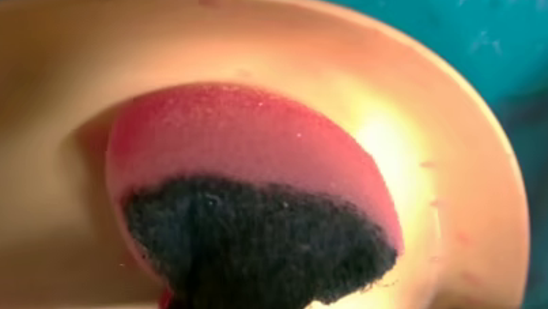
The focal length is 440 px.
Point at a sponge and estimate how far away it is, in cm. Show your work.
Location: (245, 184)
Edges: (184, 86), (308, 302)
Span in the image = √((308 - 184)² + (302 - 86)²) = 249 px
Physical span ≈ 4.5 cm
Distance from the camera = focal length × physical span / span in the image = 440 × 4.5 / 249 = 8.0 cm
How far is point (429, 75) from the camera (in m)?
0.097
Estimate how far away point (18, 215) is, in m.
0.085
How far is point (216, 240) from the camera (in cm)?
7.7
